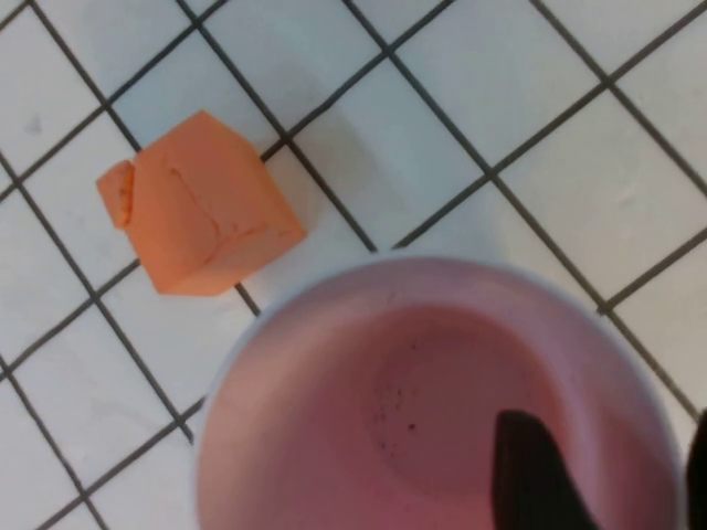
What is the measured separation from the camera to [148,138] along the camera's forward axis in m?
0.239

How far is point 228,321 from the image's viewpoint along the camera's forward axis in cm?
23.6

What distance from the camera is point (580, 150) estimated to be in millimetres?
204

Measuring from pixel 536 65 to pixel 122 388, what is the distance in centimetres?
17.9

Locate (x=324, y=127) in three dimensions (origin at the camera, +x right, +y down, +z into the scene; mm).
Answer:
(-7, -49, 226)

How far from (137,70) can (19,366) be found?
0.392ft

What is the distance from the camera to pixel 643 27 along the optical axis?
0.204 metres

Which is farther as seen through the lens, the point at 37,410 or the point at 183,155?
the point at 37,410

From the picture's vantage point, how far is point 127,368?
0.796 ft

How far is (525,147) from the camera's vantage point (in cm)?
21.1

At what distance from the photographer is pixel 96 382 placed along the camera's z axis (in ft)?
0.805

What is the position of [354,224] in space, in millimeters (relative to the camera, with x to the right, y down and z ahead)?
(3, -16, 225)

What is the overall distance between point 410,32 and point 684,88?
0.085 meters

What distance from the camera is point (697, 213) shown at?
0.654ft

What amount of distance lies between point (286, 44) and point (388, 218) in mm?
69

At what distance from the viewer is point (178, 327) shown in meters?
0.233

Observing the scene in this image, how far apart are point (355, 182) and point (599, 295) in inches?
3.36

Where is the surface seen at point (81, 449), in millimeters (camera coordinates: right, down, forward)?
(-97, 65, 247)

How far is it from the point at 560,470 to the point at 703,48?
16.4 cm
